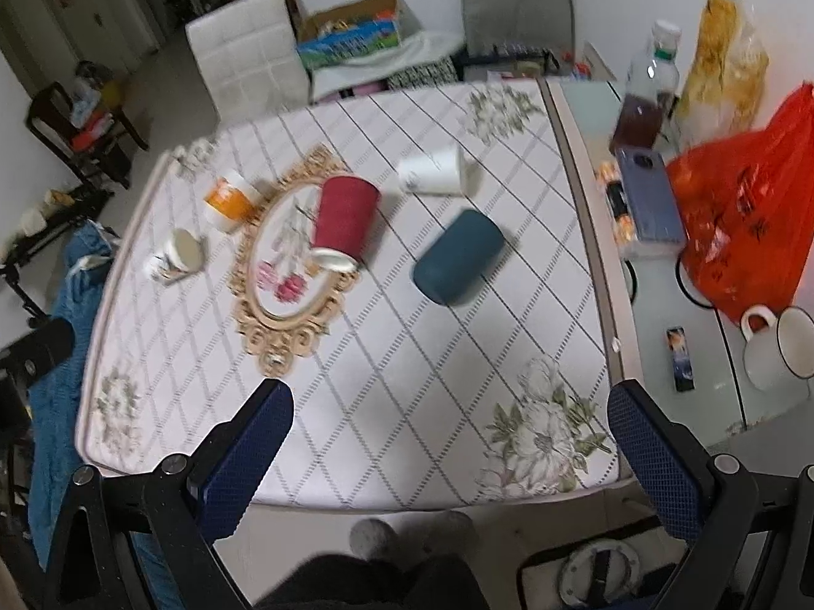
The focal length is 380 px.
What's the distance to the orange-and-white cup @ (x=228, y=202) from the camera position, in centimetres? 50.9 centimetres.
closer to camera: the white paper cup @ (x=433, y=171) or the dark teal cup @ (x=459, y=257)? The dark teal cup.
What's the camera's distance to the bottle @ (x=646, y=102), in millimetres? 472 millimetres.
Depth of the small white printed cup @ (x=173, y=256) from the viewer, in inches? 18.5 inches.
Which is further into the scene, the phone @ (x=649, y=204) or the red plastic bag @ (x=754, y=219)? The phone.
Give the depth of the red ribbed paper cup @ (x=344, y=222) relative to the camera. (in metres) 0.459 metres.
